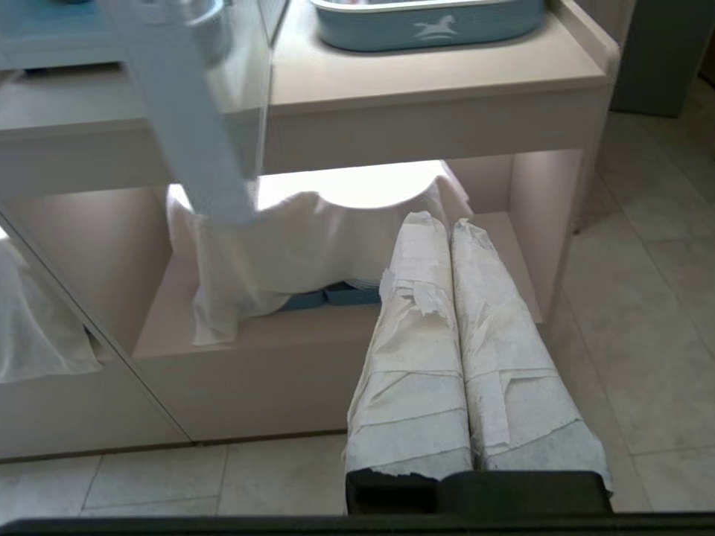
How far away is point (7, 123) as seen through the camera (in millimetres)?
634

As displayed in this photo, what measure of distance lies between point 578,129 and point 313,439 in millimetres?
956

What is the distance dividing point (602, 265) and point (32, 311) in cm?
148.4

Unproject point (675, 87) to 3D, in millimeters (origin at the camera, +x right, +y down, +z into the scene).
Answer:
(1361, -774, 1943)

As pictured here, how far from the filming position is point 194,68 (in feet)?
1.033

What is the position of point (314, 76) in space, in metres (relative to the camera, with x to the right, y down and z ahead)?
(-0.054, -0.247, 0.634)

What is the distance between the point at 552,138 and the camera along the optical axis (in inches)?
24.39

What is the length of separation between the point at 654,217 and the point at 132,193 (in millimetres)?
1590

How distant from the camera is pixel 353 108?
0.591 meters

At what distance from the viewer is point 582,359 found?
1.269m

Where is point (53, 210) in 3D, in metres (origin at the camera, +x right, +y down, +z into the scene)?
(-0.478, -0.091, 0.817)

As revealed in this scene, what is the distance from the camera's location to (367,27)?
25.61 inches

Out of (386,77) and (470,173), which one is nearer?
(386,77)

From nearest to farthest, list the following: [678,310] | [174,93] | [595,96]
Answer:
[174,93] → [595,96] → [678,310]

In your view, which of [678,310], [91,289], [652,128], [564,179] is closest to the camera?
[564,179]

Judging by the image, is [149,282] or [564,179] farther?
[149,282]

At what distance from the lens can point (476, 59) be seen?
62.0 cm

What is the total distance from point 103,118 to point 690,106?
2.332 metres

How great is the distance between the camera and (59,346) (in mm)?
981

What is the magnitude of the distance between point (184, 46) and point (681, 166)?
2.010 meters

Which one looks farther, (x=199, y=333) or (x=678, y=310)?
(x=678, y=310)

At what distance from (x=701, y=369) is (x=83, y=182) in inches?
56.44

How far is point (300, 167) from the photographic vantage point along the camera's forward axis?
659mm
